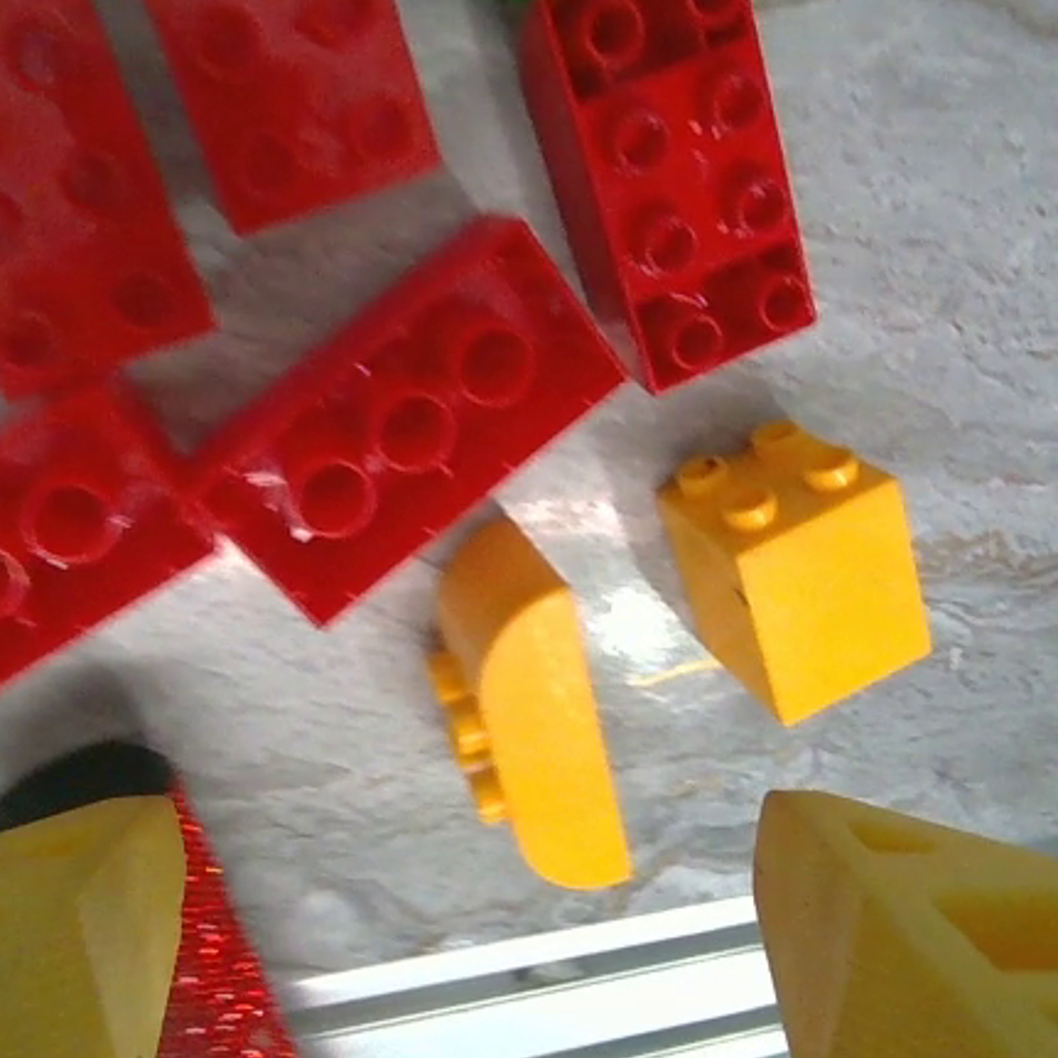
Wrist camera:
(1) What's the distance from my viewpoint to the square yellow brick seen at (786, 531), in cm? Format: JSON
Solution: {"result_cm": 15.9}
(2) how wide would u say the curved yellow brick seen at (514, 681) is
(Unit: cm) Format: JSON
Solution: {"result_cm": 2.4}
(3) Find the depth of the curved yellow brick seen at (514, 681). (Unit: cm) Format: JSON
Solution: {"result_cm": 15.5}
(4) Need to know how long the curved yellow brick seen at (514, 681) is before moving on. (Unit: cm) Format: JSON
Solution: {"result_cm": 6.4}
